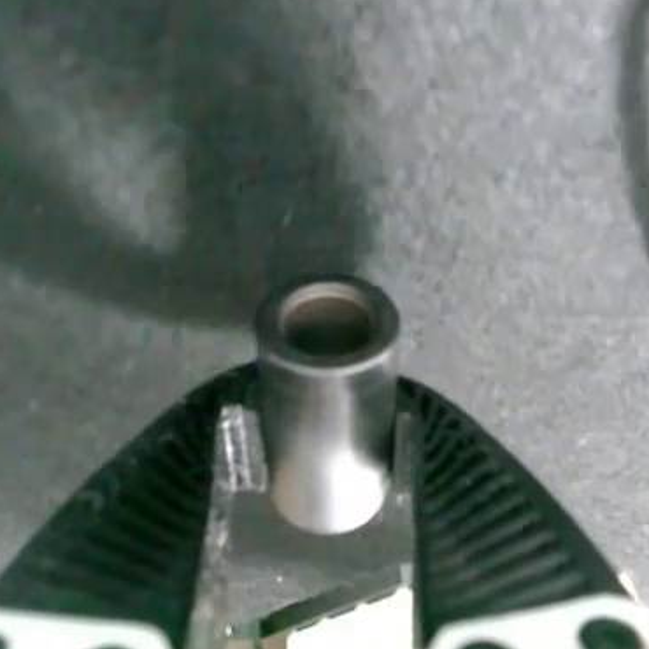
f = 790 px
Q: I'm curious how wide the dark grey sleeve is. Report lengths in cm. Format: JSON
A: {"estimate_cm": 2.0}
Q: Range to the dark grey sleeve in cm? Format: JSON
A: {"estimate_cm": 10.3}
